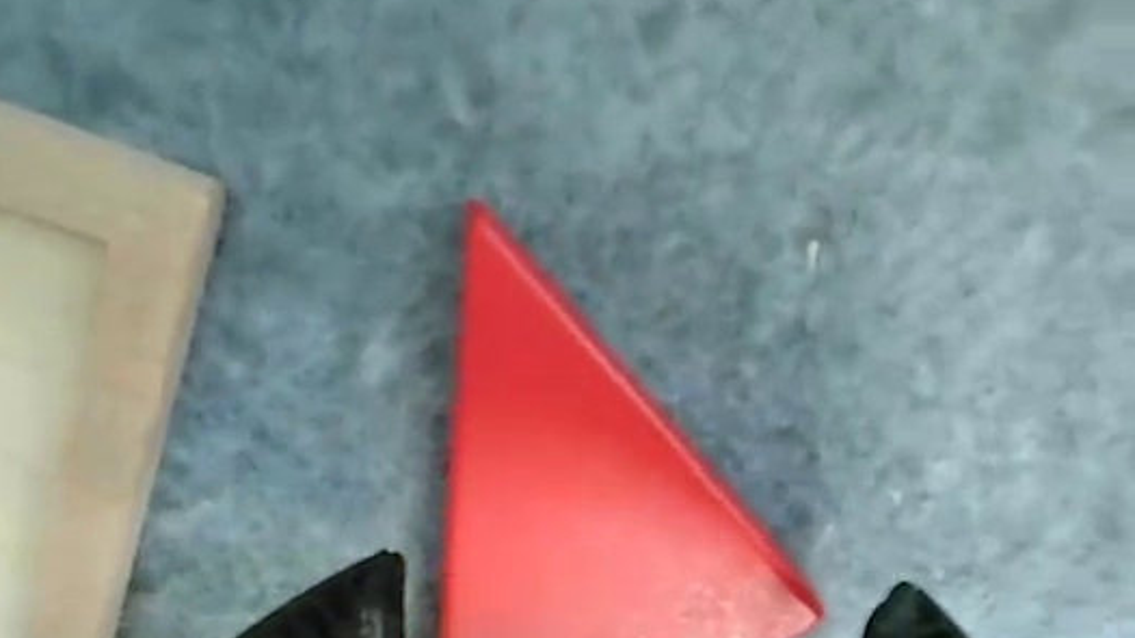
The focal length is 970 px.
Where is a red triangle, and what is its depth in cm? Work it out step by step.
Location: (612, 585)
Opposite edges: (448, 538), (789, 560)
Apparent span = sqrt((789 - 448)^2 + (560 - 538)^2) = 342 px
True span: about 4.3 cm
Depth = focal length * true span / apparent span = 970 * 4.3 / 342 = 12.2 cm
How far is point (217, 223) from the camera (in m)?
0.113
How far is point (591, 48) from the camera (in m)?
0.108
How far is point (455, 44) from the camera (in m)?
0.108
